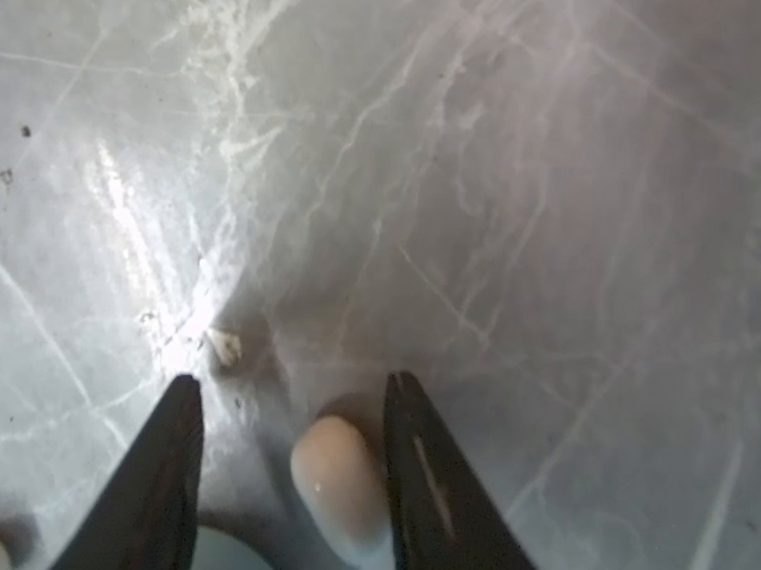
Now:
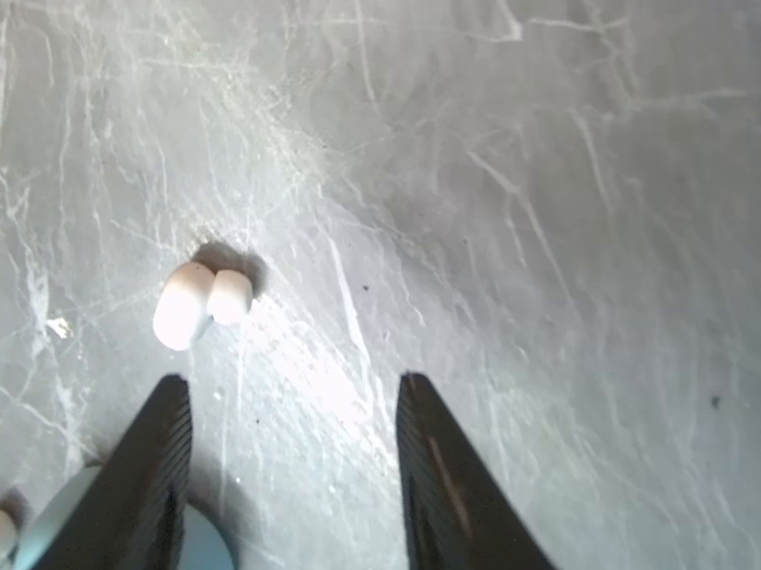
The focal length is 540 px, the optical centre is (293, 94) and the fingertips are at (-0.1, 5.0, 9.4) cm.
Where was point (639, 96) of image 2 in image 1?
out of view
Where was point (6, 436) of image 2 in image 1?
[52, 444]
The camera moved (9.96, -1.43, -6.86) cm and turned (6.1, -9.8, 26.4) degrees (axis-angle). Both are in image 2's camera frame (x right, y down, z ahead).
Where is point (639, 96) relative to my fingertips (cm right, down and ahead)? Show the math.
In image 1: out of view, so can't triangulate
Depth ≈ 12.0 cm
Right of the camera = (x - centre x) * depth / focal length = (639 - 293) * 12.0 / 540 = 7.7 cm
Down from the camera = (y - centre y) * depth / focal length = (96 - 94) * 12.0 / 540 = 0.0 cm
From the fingertips = (right, down, depth) - fingertips = (7.7, 0.0, 12.0) - (-0.1, 5.0, 9.4) = (7.8, -5.0, 2.6) cm
Between the fingers? no
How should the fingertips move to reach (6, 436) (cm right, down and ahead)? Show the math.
In image 1: (52, 444)
Lens distortion: small
Without the rotation = (52, 444) rotated by (-6.1, 9.8, -26.4) degrees = (335, 572)
Shift in x = 335 - 6 = 329 px
Pixels from centre = 335 - 293 = 42 px
Depth = (focal length * move right - pixels from centre * move ahead) / shift = (540 * 9.96 - 42 * (-6.86)) / 329 = (5378.4 - (-288.12)) / 329 = 5666.52 / 329 = 17.2 cm
Right of the camera ≈ -9.2 cm
Down from the camera ≈ 10.2 cm
From the fingertips = (right, down, depth) - fingertips = (-9.2, 10.2, 17.2) - (-0.1, 5.0, 9.4) = (-9.1, 5.2, 7.8) cm
Between the fingers? no
